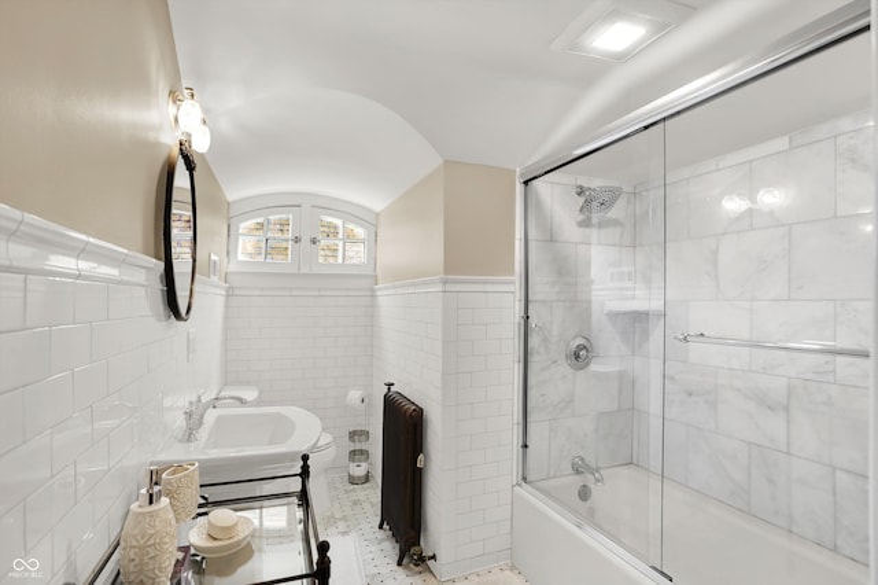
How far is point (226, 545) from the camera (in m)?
1.095
